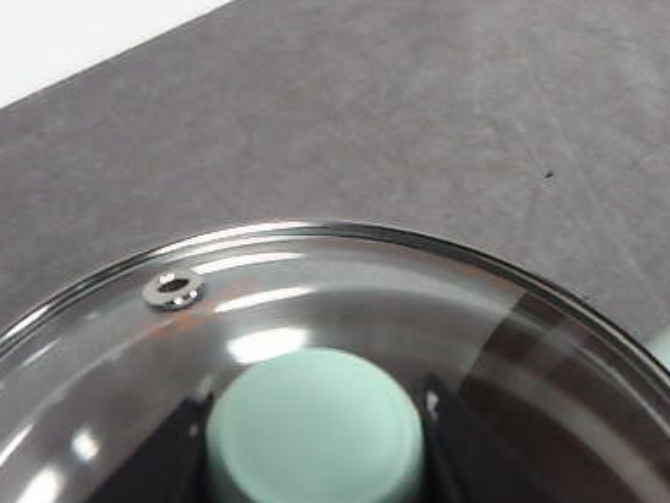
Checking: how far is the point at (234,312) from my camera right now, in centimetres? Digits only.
18

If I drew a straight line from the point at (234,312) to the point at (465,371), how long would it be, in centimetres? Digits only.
5

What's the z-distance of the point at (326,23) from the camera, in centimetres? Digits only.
56

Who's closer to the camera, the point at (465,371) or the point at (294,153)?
point at (465,371)

